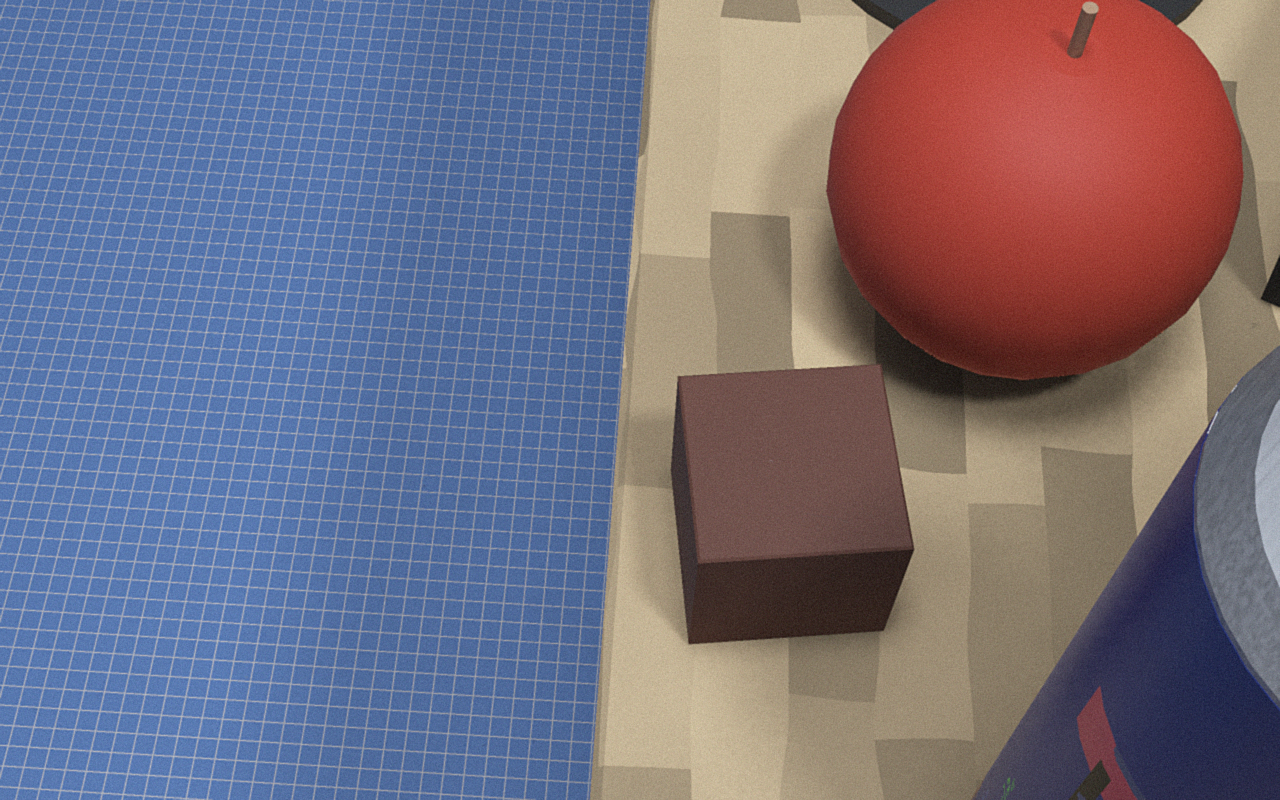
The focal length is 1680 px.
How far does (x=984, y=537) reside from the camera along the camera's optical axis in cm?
29.7

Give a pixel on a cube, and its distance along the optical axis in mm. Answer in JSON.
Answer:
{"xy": [787, 503], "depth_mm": 262}

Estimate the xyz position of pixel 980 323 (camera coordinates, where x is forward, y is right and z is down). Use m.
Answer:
(0.277, 0.056, -0.013)

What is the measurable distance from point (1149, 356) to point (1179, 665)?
0.166 meters

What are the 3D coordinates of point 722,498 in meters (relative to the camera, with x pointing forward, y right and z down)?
(0.263, 0.013, 0.015)

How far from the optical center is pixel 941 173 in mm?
268

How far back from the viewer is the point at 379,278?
1338mm

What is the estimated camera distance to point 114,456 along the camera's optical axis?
4.109 ft

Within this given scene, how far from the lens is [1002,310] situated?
27.3 cm

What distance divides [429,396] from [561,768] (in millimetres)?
311

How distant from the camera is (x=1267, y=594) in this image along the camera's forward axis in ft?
0.483

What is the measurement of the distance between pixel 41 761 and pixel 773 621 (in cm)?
97.7

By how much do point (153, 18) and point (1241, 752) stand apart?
1449mm

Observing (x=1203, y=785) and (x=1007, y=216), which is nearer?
(x=1203, y=785)

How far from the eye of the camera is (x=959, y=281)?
272mm

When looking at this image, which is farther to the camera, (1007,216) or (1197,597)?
(1007,216)

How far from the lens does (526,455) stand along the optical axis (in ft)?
4.133

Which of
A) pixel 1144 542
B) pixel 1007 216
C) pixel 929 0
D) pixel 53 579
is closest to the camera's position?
pixel 1144 542
